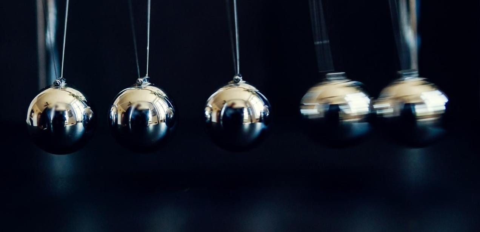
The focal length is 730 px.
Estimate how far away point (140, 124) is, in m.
0.19
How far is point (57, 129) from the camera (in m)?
0.20
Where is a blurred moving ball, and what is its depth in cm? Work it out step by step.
Location: (412, 109)
Opposite edges: (388, 85), (439, 137)
Size in the image = √((439 − 388)² + (137 − 85)²) = 73 px
Real size ≈ 2.0 cm
Distance = focal length × real size / size in the image = 730 × 2.0 / 73 = 20.0 cm
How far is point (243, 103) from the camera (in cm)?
19.5
